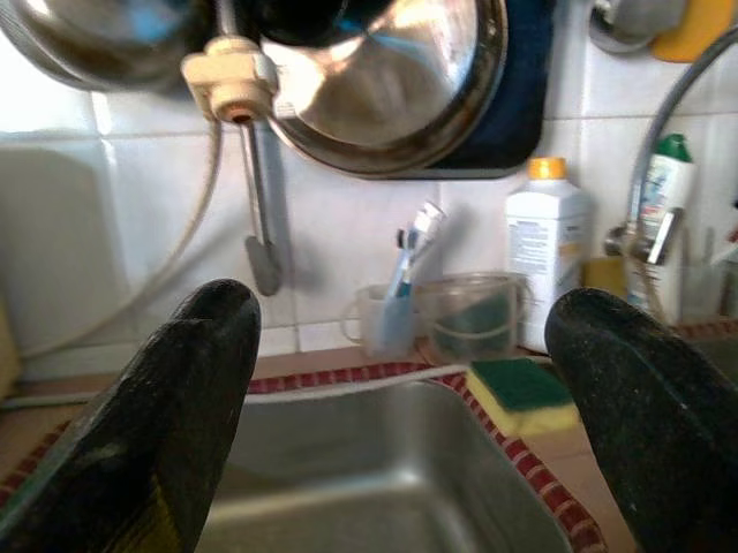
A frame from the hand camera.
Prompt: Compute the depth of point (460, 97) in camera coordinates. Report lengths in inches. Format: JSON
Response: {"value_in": 18.5}

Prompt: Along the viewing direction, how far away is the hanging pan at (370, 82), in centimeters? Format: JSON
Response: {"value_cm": 46.9}

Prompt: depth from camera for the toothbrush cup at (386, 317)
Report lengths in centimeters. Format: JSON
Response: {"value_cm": 53.7}

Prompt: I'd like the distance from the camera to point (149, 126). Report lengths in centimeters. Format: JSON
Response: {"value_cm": 50.6}

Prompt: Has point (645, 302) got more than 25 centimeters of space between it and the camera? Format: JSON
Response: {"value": true}

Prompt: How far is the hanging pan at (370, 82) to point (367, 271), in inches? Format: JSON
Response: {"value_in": 8.8}

